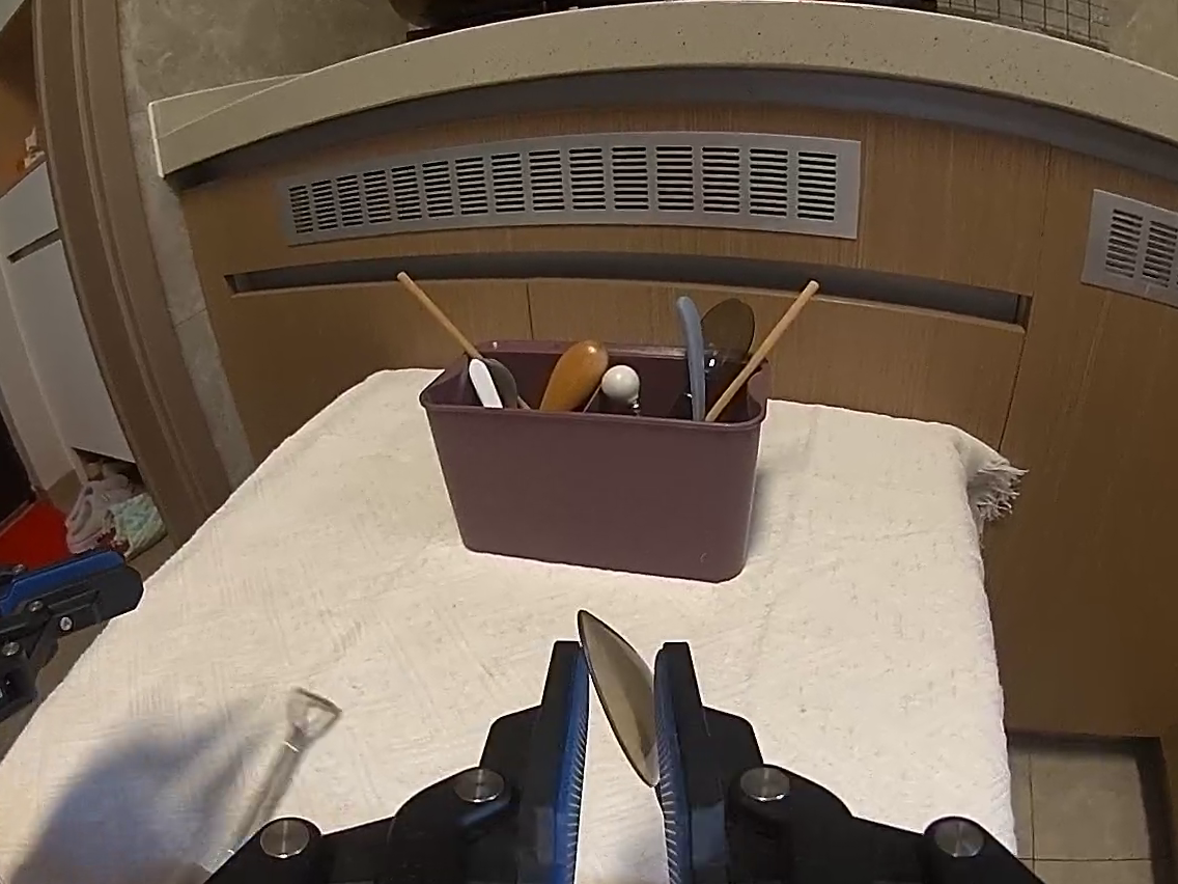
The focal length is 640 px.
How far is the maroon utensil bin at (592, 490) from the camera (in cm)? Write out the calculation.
Physical span ≈ 17.8 cm
Edge pixels: (431, 432), (754, 473)
Apparent span = √((754 - 431)² + (473 - 432)²) = 326 px
Distance from the camera = focal length · physical span / apparent span = 640 · 17.8 / 326 = 34.9 cm
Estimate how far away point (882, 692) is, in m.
0.288
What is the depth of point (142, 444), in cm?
72.0
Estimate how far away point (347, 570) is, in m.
0.385
